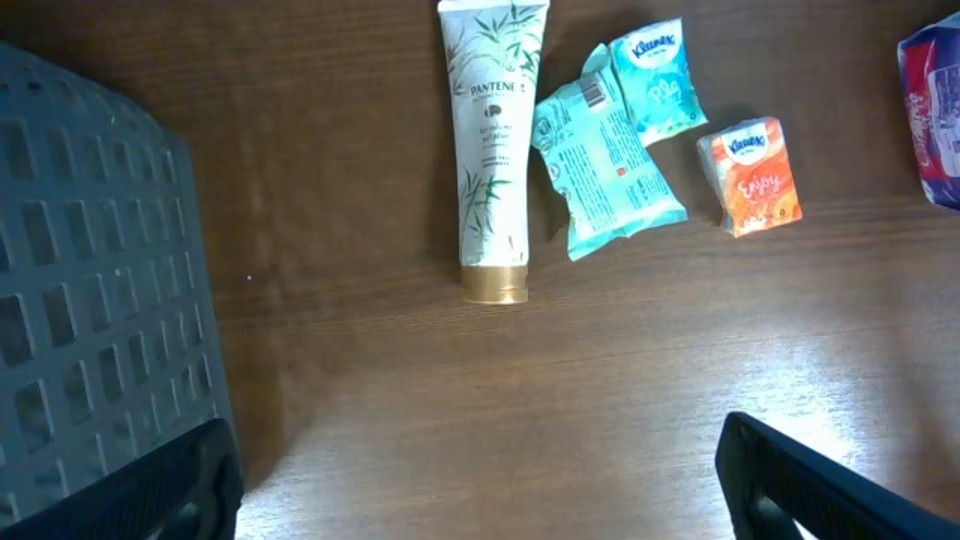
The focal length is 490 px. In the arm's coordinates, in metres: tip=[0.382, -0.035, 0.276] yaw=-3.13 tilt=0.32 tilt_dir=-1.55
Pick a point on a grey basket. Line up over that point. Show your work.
Grey basket: at (111, 365)
Going straight down, the gripper lands at: (481, 274)
Offset right in the picture ≈ -0.185 m
Offset up in the picture ≈ -0.036 m
Picture right, in the arm's axes = (cos(yaw), sin(yaw)) = (cos(-3.13), sin(-3.13)) = (-1.000, -0.012)
Picture up, in the arm's axes = (-sin(yaw), cos(yaw)) = (0.012, -1.000)
Move = offset right × picture right + offset up × picture up = -0.185 × (-1.000, -0.012) + (-0.036) × (0.012, -1.000) = (0.185, 0.038) m
New position = tip + move = (0.382, -0.035) + (0.185, 0.038) = (0.567, 0.003) m
Length of the move = √(0.185² + 0.038²) = 0.189 m
Lined up to begin with (within 0.02 m)? 0.189 ≥ 0.02, so no
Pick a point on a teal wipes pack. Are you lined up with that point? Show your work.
Teal wipes pack: at (608, 180)
Going straight down, the gripper lands at: (481, 274)
Offset right in the picture ≈ 0.084 m
Offset up in the picture ≈ 0.063 m
Picture right, in the arm's axes = (cos(yaw), sin(yaw)) = (cos(-3.13), sin(-3.13)) = (-1.000, -0.012)
Picture up, in the arm's axes = (-sin(yaw), cos(yaw)) = (0.012, -1.000)
Move = offset right × picture right + offset up × picture up = 0.084 × (-1.000, -0.012) + 0.063 × (0.012, -1.000) = (-0.083, -0.064) m
New position = tip + move = (0.382, -0.035) + (-0.083, -0.064) = (0.299, -0.099) m
Length of the move = √((-0.083)² + (-0.064)²) = 0.105 m
Lined up (within 0.02 m)? 0.105 ≥ 0.02, so no
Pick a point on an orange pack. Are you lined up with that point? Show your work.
Orange pack: at (744, 158)
Going straight down, the gripper lands at: (481, 274)
Offset right in the picture ≈ 0.182 m
Offset up in the picture ≈ 0.081 m
Picture right, in the arm's axes = (cos(yaw), sin(yaw)) = (cos(-3.13), sin(-3.13)) = (-1.000, -0.012)
Picture up, in the arm's axes = (-sin(yaw), cos(yaw)) = (0.012, -1.000)
Move = offset right × picture right + offset up × picture up = 0.182 × (-1.000, -0.012) + 0.081 × (0.012, -1.000) = (-0.181, -0.083) m
New position = tip + move = (0.382, -0.035) + (-0.181, -0.083) = (0.201, -0.118) m
Length of the move = √((-0.181)² + (-0.083)²) = 0.199 m
Lined up (within 0.02 m)? 0.199 ≥ 0.02, so no
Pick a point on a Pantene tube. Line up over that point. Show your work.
Pantene tube: at (491, 27)
Going straight down, the gripper lands at: (481, 274)
Offset right in the picture ≈ 0.004 m
Offset up in the picture ≈ 0.165 m
Picture right, in the arm's axes = (cos(yaw), sin(yaw)) = (cos(-3.13), sin(-3.13)) = (-1.000, -0.012)
Picture up, in the arm's axes = (-sin(yaw), cos(yaw)) = (0.012, -1.000)
Move = offset right × picture right + offset up × picture up = 0.004 × (-1.000, -0.012) + 0.165 × (0.012, -1.000) = (-0.002, -0.165) m
New position = tip + move = (0.382, -0.035) + (-0.002, -0.165) = (0.380, -0.200) m
Length of the move = √((-0.002)² + (-0.165)²) = 0.165 m
Lined up to begin with (within 0.02 m)? 0.165 ≥ 0.02, so no
